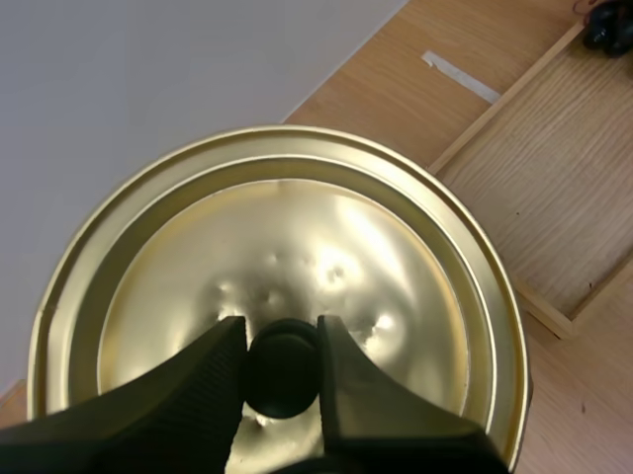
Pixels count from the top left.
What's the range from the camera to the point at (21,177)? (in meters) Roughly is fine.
0.24 m
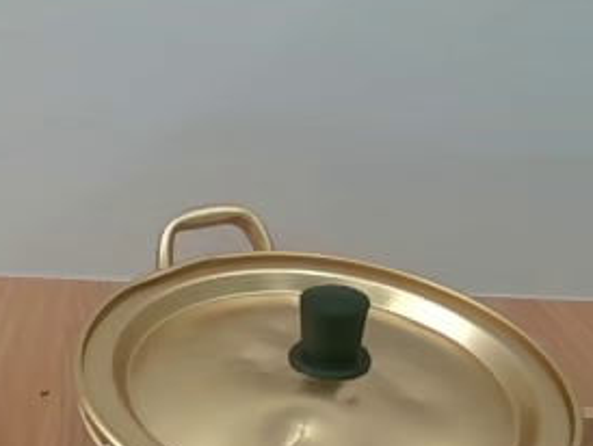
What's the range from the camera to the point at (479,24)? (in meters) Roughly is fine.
0.46 m
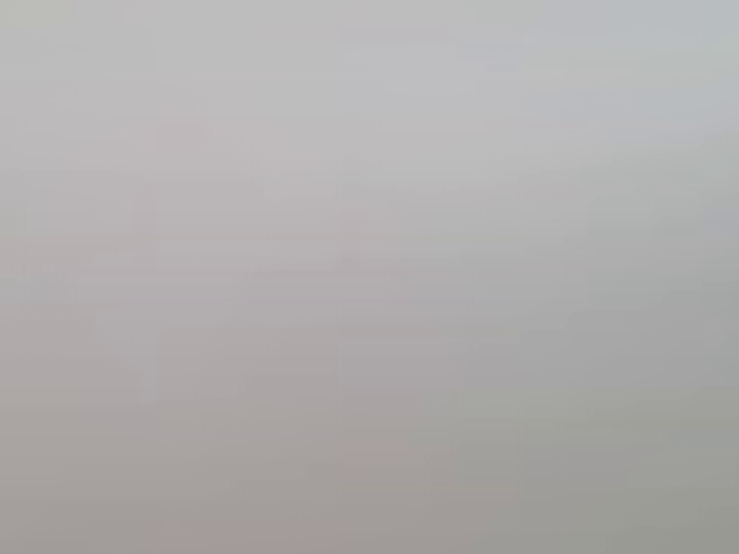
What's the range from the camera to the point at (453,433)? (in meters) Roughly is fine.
0.53 m
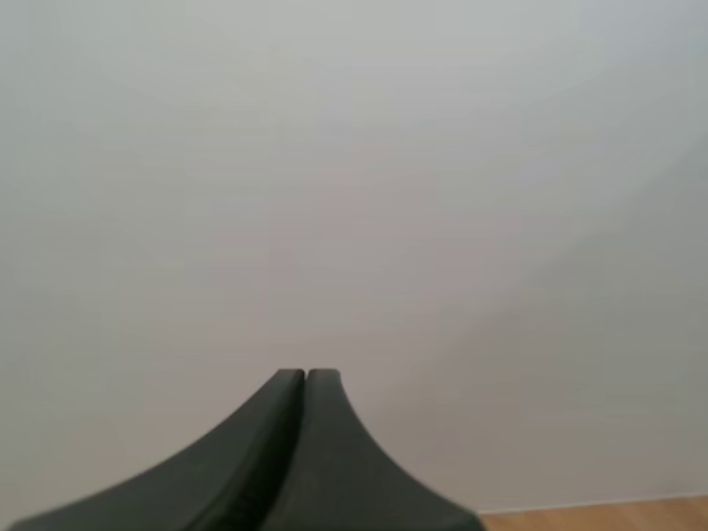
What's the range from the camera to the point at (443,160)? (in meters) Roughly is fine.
0.48 m
